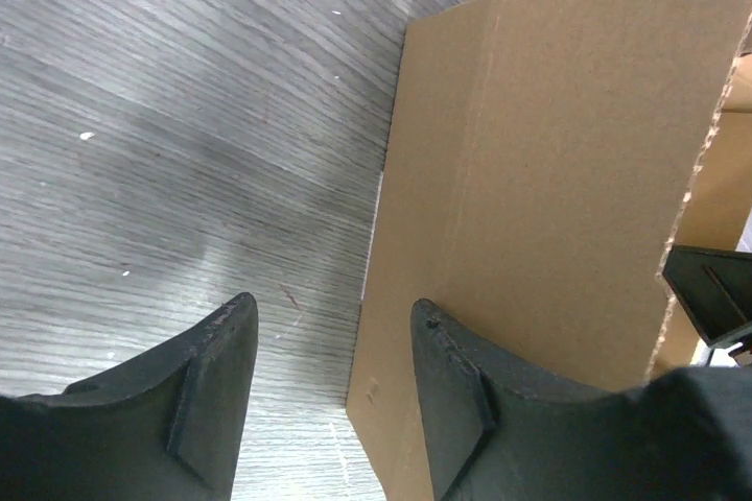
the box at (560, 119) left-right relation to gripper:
right
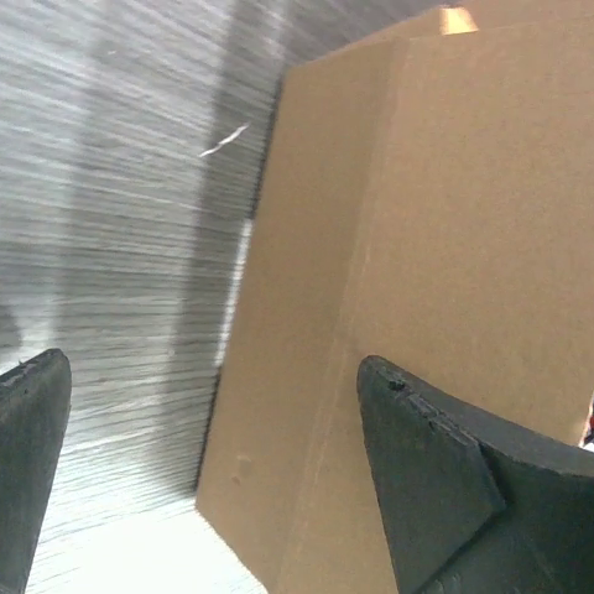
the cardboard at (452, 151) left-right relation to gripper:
right
